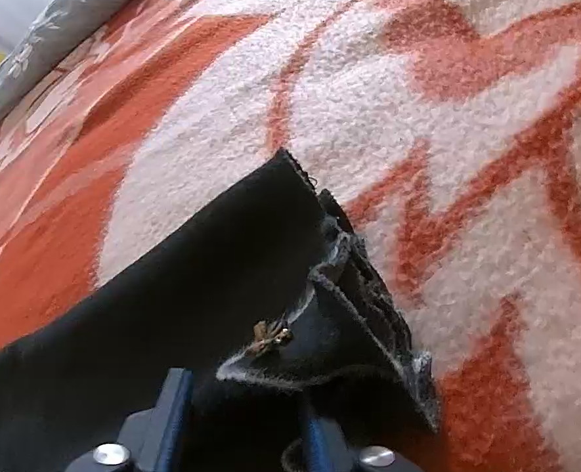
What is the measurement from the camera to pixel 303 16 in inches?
12.31

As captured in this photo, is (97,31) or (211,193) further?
(97,31)

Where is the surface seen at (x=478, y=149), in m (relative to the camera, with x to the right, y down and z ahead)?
(0.079, -0.037, 0.155)

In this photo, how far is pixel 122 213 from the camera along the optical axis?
278 millimetres

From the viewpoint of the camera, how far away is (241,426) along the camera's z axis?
0.12m

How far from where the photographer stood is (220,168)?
243 millimetres

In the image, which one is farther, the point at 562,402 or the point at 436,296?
the point at 436,296

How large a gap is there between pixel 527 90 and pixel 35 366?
30.1 centimetres

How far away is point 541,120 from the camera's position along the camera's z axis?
143 mm

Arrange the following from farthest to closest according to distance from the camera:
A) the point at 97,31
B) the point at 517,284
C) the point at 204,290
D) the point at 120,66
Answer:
the point at 97,31 > the point at 120,66 > the point at 204,290 > the point at 517,284

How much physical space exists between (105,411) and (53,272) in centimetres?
17.5

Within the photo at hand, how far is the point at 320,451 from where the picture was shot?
0.08 m

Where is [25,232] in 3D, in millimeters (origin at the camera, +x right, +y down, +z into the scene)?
(-293, -11, 383)

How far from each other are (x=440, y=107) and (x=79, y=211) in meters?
0.30

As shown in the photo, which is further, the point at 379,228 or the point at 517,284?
the point at 379,228

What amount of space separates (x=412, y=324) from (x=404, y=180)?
6.4cm

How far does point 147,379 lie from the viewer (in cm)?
16.0

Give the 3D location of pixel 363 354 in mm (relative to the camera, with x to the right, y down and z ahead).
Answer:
(20, 31, 103)

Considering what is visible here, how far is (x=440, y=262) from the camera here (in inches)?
5.48

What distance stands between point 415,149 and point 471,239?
55mm

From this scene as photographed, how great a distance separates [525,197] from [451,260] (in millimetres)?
39

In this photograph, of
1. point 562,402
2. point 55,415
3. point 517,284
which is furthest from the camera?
point 55,415

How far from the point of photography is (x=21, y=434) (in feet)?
0.61
